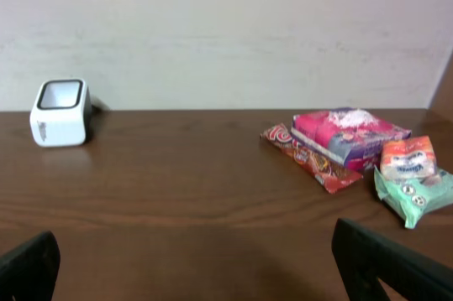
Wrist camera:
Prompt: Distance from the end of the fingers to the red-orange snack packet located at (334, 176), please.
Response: Approximately 34.5 cm

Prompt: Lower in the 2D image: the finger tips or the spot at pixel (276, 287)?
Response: The spot at pixel (276, 287)

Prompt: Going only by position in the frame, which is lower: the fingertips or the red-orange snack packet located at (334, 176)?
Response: The fingertips

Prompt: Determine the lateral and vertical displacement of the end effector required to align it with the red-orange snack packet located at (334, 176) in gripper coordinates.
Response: 20.1 cm right / 11.7 cm down

